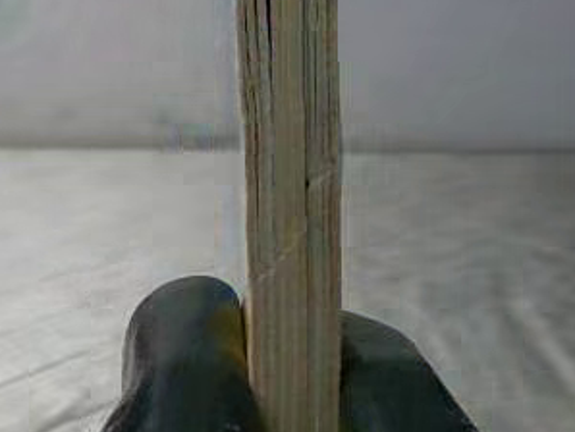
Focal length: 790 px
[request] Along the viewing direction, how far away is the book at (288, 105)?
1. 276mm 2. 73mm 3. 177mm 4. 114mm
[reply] 2.
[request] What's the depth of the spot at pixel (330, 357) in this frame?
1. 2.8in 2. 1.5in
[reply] 1.
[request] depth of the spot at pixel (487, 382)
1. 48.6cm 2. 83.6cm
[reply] 2.
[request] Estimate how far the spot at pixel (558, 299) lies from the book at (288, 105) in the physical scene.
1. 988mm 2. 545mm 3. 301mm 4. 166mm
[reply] 1.
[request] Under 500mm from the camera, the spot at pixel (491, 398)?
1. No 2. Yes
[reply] 1.
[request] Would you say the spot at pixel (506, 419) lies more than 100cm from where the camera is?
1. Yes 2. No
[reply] 2.
